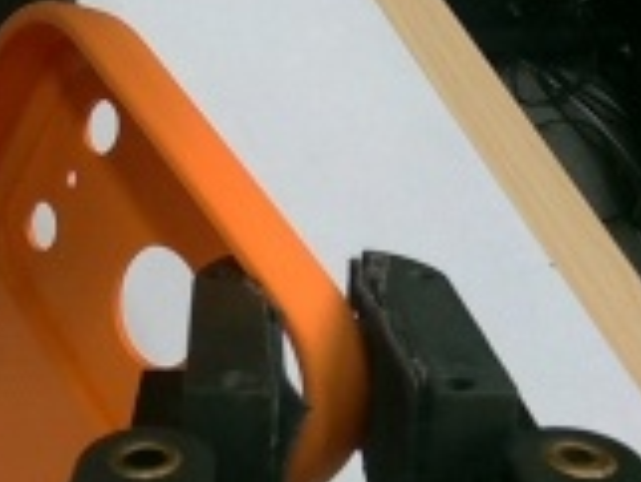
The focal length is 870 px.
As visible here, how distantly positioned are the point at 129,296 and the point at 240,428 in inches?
9.11

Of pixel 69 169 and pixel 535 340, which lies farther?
pixel 535 340

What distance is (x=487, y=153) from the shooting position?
507 mm

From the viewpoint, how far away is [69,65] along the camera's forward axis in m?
0.114

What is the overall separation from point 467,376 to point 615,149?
1.980 m

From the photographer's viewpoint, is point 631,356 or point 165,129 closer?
point 165,129

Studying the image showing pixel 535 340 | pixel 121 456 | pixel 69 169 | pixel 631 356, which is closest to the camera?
pixel 121 456

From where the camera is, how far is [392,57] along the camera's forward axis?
47.3 cm

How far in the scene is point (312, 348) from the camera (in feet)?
0.288

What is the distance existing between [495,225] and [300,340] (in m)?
0.356

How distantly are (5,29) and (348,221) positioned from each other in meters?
0.277

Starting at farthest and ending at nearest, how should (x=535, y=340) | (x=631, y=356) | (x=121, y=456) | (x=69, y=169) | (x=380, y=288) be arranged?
(x=631, y=356) → (x=535, y=340) → (x=69, y=169) → (x=380, y=288) → (x=121, y=456)

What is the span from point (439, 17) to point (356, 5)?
104 millimetres

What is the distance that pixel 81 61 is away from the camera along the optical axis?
0.112 m

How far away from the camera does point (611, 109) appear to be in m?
2.042

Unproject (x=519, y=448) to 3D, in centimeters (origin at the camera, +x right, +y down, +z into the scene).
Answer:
(1.6, 1.7, 7.2)

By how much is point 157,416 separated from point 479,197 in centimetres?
37.2

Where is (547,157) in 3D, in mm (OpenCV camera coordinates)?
(135, -50, 541)

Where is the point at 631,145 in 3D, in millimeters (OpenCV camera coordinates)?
(652, -200, 1910)

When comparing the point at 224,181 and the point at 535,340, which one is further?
the point at 535,340

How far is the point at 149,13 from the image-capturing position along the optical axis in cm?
38.8

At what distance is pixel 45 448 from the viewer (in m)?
0.124

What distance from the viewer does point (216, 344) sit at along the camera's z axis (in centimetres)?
8.0
